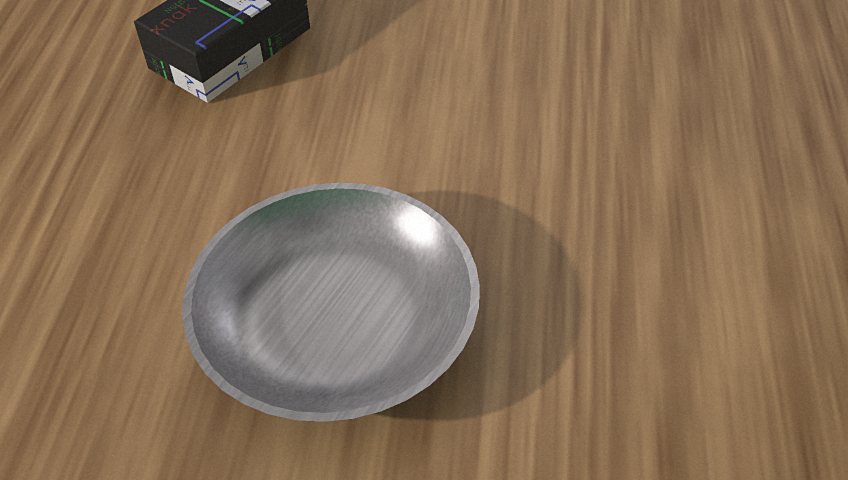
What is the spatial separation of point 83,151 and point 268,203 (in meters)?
0.099

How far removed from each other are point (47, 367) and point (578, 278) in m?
0.189

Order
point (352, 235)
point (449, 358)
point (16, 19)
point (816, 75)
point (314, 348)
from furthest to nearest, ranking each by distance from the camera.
point (16, 19)
point (816, 75)
point (352, 235)
point (314, 348)
point (449, 358)

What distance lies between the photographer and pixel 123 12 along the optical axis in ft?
1.458

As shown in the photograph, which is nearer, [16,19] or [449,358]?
[449,358]

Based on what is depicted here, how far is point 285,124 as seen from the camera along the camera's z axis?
15.41 inches

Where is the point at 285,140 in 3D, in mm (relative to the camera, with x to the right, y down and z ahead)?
(-58, -42, 385)

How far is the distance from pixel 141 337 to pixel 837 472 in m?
0.233

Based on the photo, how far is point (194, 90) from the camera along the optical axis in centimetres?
40.0

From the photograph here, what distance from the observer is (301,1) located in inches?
16.47

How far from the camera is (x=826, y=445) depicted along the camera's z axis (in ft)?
0.955

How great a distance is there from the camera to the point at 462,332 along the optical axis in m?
0.299

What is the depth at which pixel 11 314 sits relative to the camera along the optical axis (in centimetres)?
32.9

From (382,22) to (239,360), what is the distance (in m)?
0.198

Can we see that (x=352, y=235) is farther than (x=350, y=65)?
No

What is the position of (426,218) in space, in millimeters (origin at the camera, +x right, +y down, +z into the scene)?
(1, -8, 333)

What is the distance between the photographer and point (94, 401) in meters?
0.306

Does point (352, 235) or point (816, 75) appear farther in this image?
point (816, 75)

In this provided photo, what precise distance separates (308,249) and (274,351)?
0.148ft

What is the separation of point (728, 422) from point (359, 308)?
129 mm

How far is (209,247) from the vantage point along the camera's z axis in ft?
1.064

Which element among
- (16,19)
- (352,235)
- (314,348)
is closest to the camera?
(314,348)

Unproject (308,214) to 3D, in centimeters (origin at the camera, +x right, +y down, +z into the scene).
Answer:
(-4.3, -0.9, 34.2)
